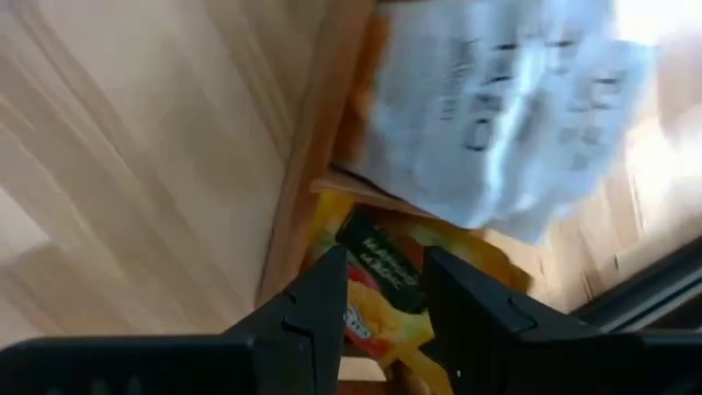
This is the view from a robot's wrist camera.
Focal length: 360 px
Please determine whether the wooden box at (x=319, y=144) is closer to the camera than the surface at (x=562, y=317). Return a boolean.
false
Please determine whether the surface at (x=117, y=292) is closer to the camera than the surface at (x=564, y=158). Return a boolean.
false
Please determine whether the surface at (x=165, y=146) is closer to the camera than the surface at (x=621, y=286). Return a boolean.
true
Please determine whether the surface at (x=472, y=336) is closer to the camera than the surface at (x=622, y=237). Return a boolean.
true
